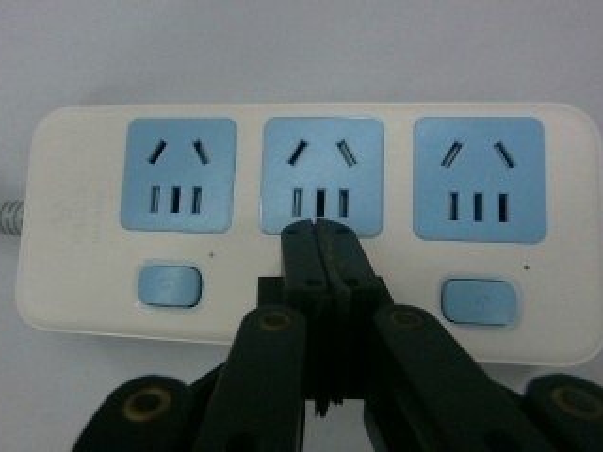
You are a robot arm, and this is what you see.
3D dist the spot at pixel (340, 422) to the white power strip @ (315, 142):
8.8cm
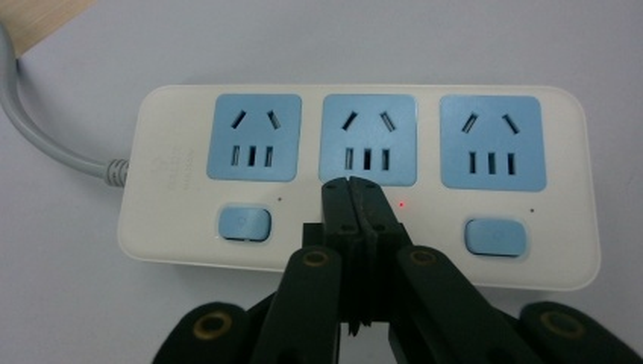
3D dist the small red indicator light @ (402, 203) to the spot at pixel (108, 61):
17.2cm
